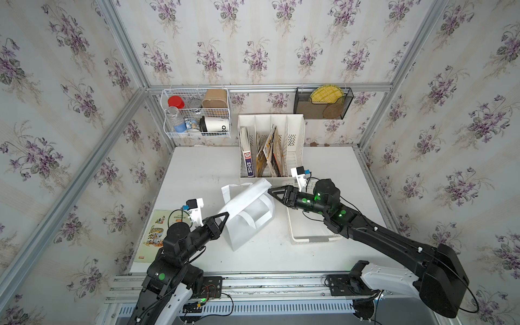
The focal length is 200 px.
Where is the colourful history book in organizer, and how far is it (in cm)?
(277, 162), 96.3 cm
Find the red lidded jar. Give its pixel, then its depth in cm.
(176, 101), 93.0 cm
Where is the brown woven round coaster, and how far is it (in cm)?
(330, 111), 98.8 cm
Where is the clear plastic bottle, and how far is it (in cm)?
(176, 121), 92.9 cm
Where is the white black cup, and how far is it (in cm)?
(208, 124), 95.1 cm
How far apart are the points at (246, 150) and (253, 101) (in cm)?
33.4
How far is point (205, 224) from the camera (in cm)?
60.4
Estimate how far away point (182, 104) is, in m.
0.941
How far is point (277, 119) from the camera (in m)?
1.011
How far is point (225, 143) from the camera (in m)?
1.250
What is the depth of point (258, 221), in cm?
72.3
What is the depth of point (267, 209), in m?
0.733
